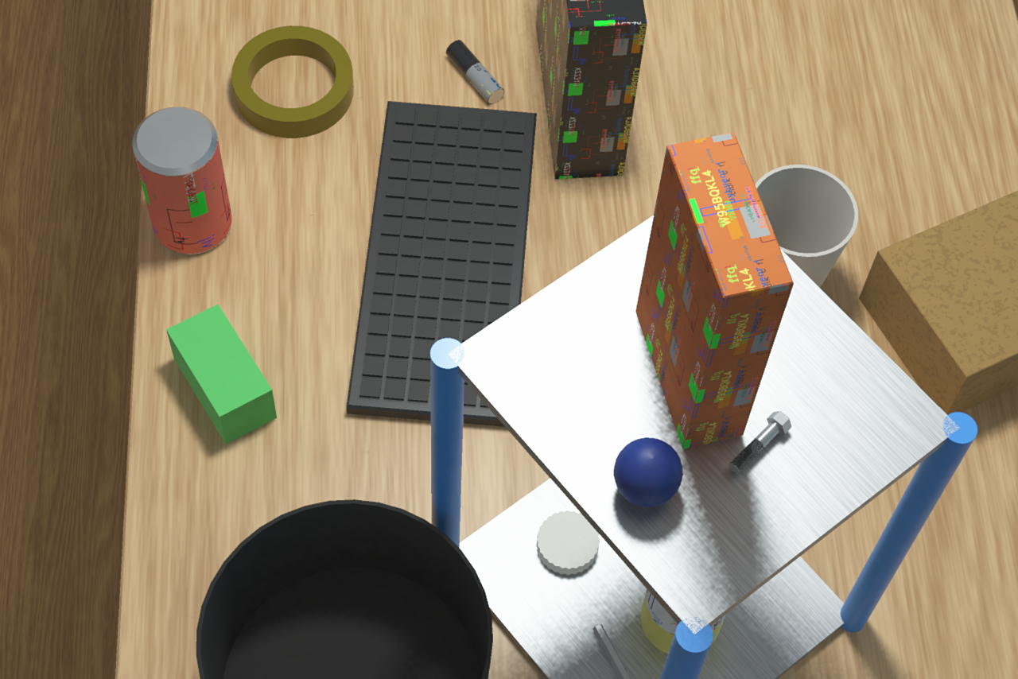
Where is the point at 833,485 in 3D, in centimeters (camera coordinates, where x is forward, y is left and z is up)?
(105.1, -19.0, -8.5)

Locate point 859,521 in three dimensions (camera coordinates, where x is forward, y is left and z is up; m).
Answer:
(1.393, -0.272, -0.141)

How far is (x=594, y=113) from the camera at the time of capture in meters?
1.461

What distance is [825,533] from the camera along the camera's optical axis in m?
1.038

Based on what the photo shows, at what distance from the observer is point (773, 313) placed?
0.936m

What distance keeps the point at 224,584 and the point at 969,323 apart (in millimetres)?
603

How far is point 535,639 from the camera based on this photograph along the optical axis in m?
1.326

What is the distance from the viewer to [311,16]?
5.310 feet

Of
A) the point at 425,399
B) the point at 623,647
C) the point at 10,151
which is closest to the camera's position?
the point at 623,647

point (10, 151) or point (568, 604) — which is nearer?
point (568, 604)

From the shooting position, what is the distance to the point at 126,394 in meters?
2.478

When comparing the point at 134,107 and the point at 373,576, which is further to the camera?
the point at 134,107

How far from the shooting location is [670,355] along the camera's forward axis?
1039 mm

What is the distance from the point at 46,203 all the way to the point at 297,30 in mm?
1159

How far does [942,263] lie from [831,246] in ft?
0.290

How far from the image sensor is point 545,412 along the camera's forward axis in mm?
1068

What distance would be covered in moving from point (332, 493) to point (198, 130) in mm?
302

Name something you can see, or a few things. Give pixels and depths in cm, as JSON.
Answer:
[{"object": "cap", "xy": [567, 542], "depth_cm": 135.2}, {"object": "box", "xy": [710, 289], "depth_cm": 92.7}]
